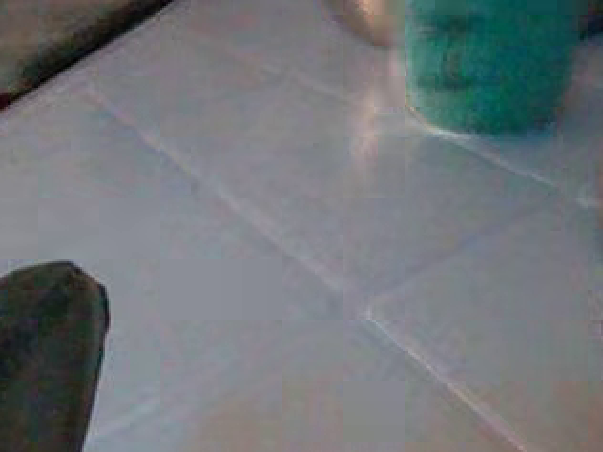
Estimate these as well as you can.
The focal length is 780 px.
- Camera distance of point (331, 195)? [metres]
- 0.309m or so.
- Point (315, 42) — depth? [metres]
- Looks like 0.518m.
- Work out how far point (201, 445) is from the camera's viewpoint. [metres]
- Approximately 0.188m.
